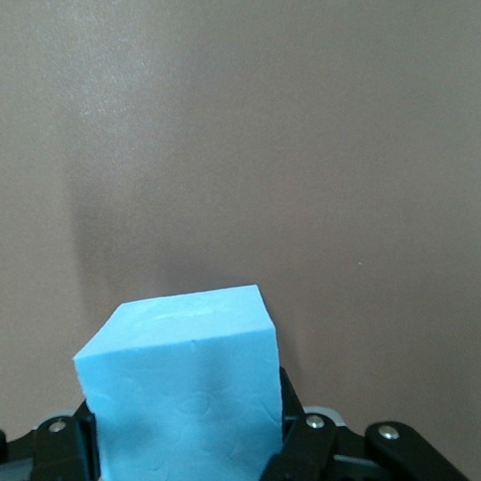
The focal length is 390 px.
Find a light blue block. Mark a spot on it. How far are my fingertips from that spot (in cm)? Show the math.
Where the fingertips would meet: pixel (196, 383), depth ≈ 16.4 cm
Light blue block: pixel (177, 373), depth ≈ 11.2 cm
Ahead = object depth − fingertip depth = 11.2 − 16.4 = -5.2 cm
Right of the fingertips ≈ -0.2 cm
Down from the fingertips ≈ -2.2 cm
Distance = √(ahead² + right² + down²) = √((-5.2)² + (-0.2)² + (-2.2)²) = 5.6 cm
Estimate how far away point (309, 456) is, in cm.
9.2
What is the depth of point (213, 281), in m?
0.174
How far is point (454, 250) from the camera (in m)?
0.174
